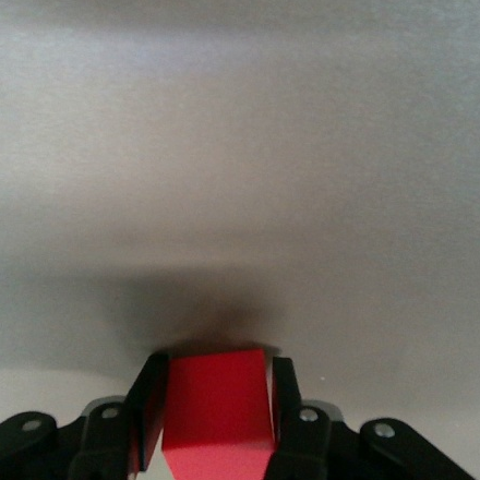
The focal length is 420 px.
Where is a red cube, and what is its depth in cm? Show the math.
Pixel: (218, 445)
Opposite edges: (164, 430), (270, 418)
Apparent size = √((270 - 164)² + (430 - 418)²) = 107 px
Physical size ≈ 3.4 cm
Distance from the camera = focal length × physical size / apparent size = 420 × 3.4 / 107 = 13.3 cm
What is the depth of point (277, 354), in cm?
15.4
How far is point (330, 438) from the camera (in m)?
0.108
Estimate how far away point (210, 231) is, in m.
0.121
